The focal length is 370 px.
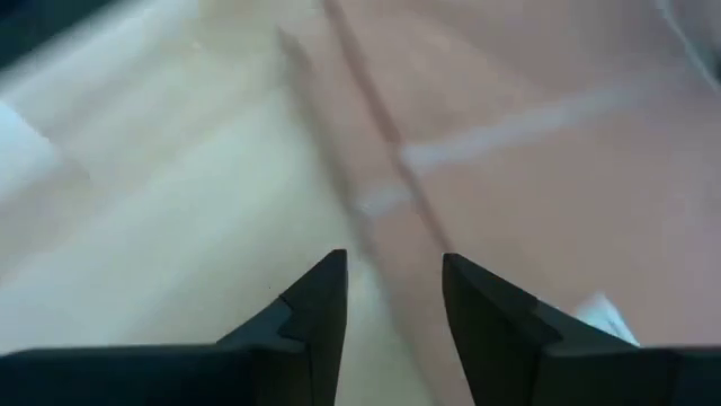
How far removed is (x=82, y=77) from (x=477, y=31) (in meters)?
0.170

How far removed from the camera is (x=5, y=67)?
0.132 metres

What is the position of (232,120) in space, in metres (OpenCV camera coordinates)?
(-0.050, -0.033, 0.141)

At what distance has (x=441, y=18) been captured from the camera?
0.573 ft

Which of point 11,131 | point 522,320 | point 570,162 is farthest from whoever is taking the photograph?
point 570,162

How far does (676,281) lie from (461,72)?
12.6 centimetres

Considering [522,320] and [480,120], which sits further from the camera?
[480,120]

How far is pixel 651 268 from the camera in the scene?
150 mm

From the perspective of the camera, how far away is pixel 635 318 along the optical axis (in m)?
0.140

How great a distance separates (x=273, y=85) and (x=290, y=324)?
4.43 inches

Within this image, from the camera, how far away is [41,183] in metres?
0.122

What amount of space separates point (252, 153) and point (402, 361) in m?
0.092

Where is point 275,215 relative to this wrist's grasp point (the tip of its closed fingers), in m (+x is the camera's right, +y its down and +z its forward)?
(-0.042, -0.014, 0.023)

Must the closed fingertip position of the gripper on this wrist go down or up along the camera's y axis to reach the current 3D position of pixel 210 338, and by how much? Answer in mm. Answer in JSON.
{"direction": "down", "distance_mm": 25}

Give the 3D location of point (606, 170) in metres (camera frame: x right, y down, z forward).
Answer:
(0.109, -0.015, 0.161)

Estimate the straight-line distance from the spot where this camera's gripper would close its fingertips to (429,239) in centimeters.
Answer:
3.4

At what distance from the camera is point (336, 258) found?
9.9cm

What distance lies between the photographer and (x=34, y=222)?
118 millimetres

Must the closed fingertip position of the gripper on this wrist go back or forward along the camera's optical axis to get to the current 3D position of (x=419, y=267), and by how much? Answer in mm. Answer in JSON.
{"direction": "forward", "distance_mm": 26}

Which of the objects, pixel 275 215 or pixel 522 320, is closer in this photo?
pixel 522 320

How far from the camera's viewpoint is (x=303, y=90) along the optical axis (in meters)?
0.150

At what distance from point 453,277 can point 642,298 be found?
0.339 ft

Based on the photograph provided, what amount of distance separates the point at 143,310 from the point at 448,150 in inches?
4.95

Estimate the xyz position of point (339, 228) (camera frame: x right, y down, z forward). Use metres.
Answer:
(-0.008, 0.009, 0.135)

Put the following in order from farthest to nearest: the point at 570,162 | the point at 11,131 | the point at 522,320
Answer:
1. the point at 570,162
2. the point at 11,131
3. the point at 522,320

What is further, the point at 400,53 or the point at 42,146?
the point at 400,53

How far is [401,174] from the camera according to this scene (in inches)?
5.74
